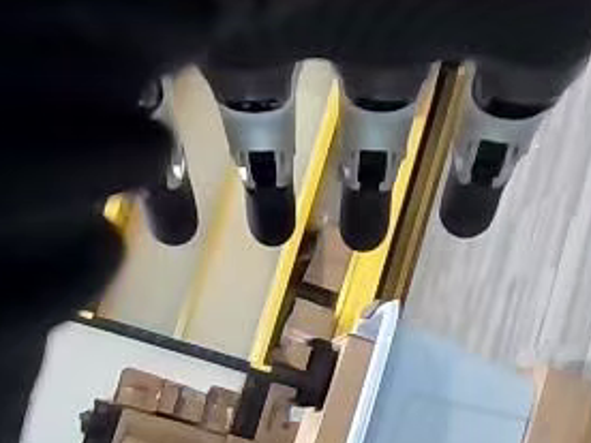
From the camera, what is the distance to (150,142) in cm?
7.8

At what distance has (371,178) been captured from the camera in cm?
18.3

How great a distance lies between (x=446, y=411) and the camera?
109.4 cm

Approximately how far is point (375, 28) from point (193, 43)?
3.2 centimetres

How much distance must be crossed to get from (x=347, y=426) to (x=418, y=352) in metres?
0.173

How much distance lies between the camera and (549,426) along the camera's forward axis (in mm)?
1103

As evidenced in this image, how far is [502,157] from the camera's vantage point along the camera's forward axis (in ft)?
0.513

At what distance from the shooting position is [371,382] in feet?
3.544

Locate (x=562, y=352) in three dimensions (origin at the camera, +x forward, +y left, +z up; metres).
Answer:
(1.462, -0.581, -0.287)

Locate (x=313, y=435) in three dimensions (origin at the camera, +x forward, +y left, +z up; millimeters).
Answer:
(1107, -30, -365)

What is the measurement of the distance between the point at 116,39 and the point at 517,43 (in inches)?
2.46

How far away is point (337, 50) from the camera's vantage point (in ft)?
0.342

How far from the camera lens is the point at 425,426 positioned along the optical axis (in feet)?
3.559

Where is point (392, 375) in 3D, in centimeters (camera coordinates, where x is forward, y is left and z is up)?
(109.0, -16.0, -25.6)

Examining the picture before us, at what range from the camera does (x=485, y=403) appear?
3.623 ft

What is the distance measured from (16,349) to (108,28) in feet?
0.118
